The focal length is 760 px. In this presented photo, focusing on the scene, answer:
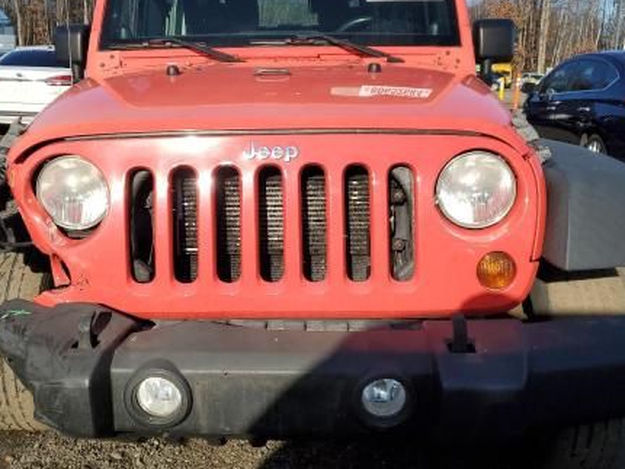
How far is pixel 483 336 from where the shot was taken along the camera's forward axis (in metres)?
1.99

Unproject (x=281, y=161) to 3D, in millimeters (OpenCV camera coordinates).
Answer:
(-88, -204, 2117)

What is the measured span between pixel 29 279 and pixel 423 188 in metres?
1.39

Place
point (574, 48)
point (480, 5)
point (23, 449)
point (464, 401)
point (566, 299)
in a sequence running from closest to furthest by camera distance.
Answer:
point (464, 401) → point (566, 299) → point (23, 449) → point (480, 5) → point (574, 48)

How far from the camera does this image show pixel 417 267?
218 centimetres

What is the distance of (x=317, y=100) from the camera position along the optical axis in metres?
2.31

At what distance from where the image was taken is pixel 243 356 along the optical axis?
6.36 ft

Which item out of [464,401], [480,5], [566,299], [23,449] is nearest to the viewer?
[464,401]

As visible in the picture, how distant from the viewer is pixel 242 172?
2124 mm

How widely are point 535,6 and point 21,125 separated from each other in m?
42.8

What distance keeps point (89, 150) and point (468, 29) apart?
6.94ft

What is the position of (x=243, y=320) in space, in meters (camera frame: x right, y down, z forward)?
(-0.20, 0.25, 2.21)

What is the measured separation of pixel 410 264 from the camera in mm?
2233

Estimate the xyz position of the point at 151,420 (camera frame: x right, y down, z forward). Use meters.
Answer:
(-0.42, 0.48, 1.95)

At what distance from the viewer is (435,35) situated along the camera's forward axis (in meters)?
3.56

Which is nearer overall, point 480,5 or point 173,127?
point 173,127

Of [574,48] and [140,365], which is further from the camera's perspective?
[574,48]

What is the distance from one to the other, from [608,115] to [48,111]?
682cm

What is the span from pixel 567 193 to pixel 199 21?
6.81 ft

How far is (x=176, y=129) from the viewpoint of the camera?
83.3 inches

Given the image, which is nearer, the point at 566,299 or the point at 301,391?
the point at 301,391

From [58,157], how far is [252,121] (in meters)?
0.58

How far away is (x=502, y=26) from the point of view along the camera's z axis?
3.57 metres
